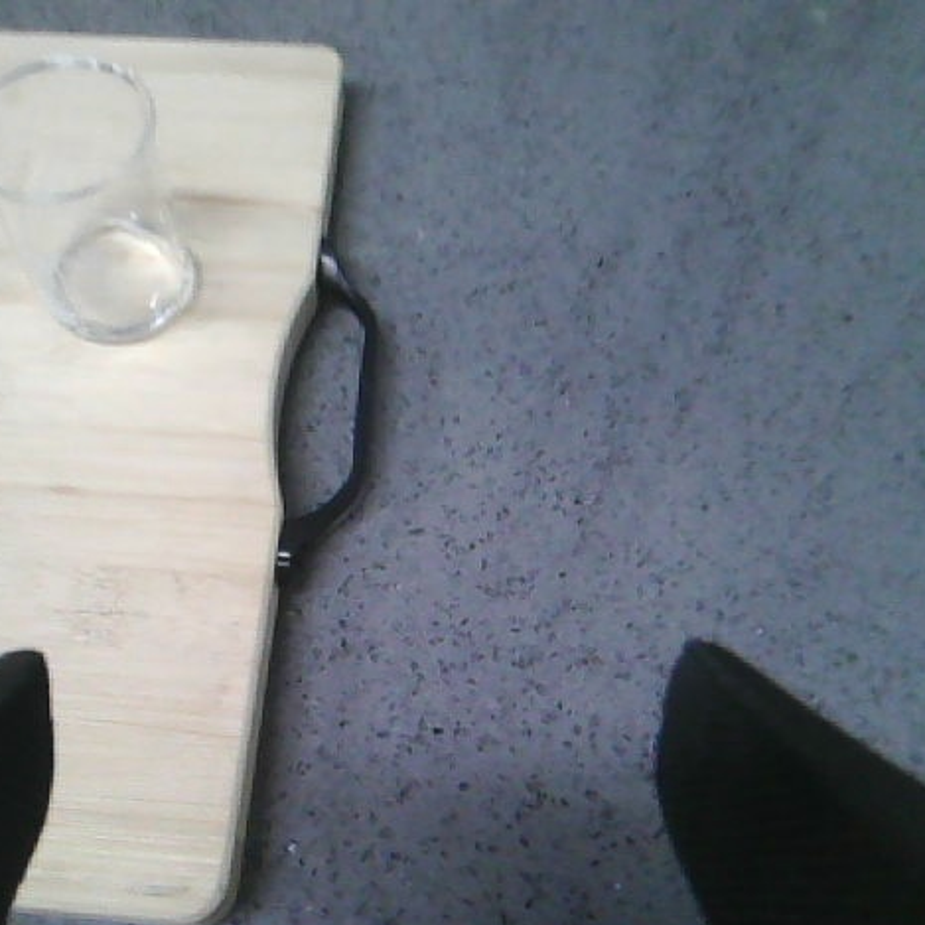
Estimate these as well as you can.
how far forward along the gripper's pointing direction is the black handle relative to the finger tips
about 0.202 metres

Find the left/right offset of the black handle relative to the tips of the gripper.
left: 0.009 metres

